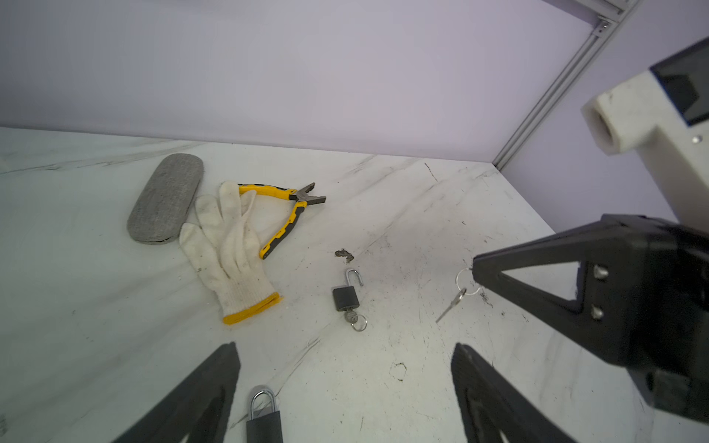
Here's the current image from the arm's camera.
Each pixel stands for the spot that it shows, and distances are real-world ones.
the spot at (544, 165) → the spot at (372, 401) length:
75.2 cm
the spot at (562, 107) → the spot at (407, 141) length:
42.0 cm
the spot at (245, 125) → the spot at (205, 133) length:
7.8 cm
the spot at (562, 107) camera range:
66.2 cm
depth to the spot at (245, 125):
52.1 cm
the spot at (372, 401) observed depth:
28.7 cm
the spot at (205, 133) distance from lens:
50.9 cm
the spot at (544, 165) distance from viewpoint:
70.6 cm
